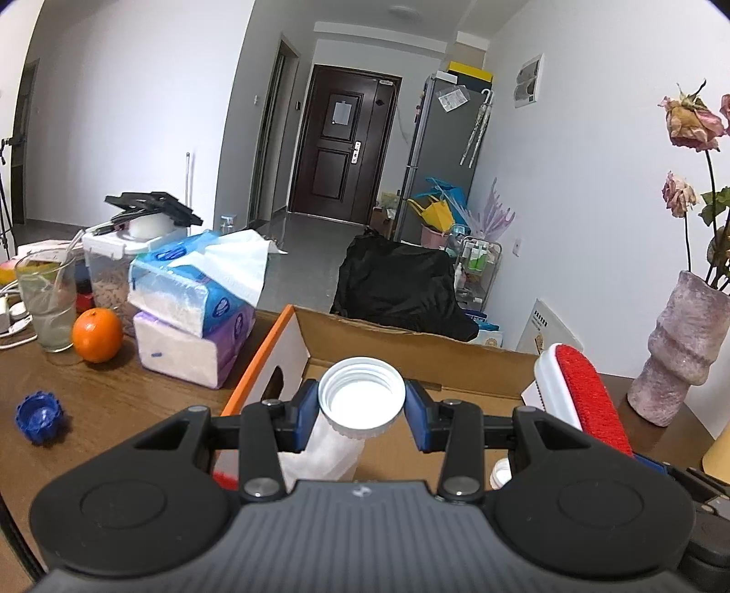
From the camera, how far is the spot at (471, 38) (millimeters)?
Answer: 2606 mm
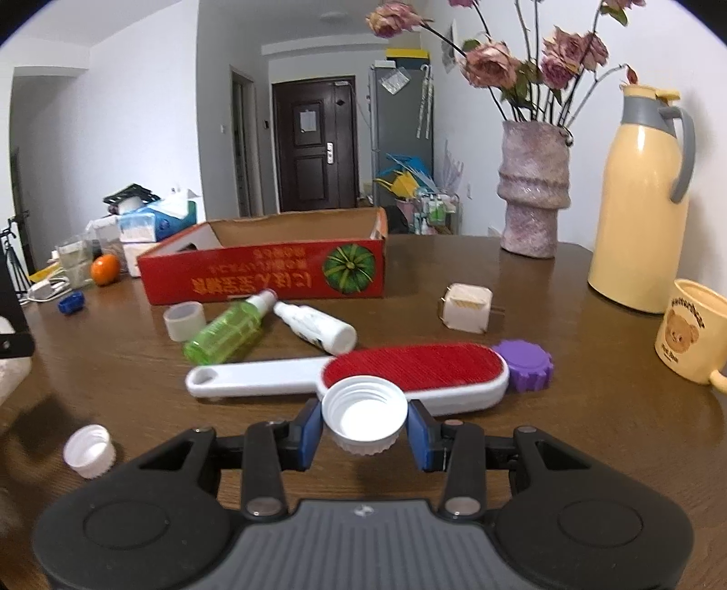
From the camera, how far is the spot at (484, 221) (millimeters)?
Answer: 1579 mm
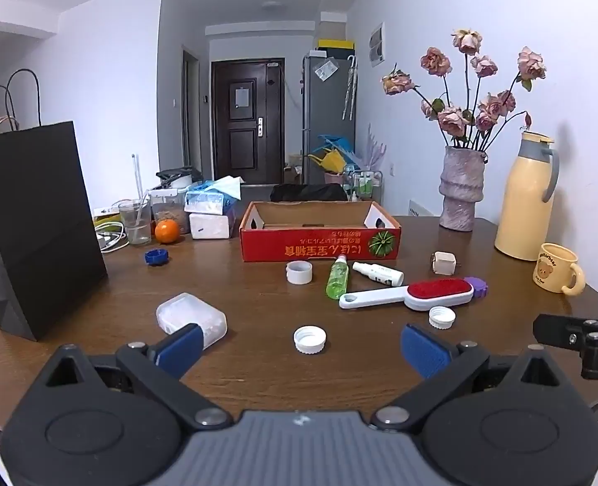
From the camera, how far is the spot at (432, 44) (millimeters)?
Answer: 1316 mm
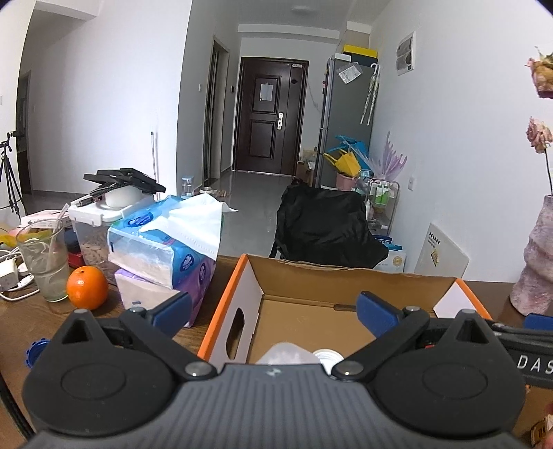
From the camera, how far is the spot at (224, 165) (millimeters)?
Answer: 4204 mm
